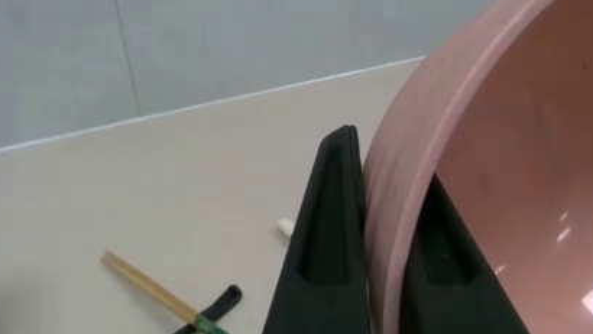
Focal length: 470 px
- Say the depth of the spot at pixel <213, 294>. Measure in inches.
- 18.3 inches
- What is the depth value of the spot at pixel <208, 256>? Measure in inches.
- 20.1 inches
- please estimate depth for the point at <164, 297>
Measure in inches.
- 17.6 inches
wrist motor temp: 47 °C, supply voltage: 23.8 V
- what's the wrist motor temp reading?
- The wrist motor is at 47 °C.
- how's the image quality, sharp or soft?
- It's a bit soft and low-res, but the main shapes are still clear.
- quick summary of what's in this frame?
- A black gripper grips the rim of a pink bowl above a pale surface, with a wooden stick with a green end, a black-handled item and a small white item lying below.
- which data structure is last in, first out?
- a stack
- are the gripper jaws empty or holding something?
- holding something
- Of the spot at pixel <213, 304> and the spot at pixel <194, 119>, which sits deeper in the scene?
- the spot at pixel <194, 119>
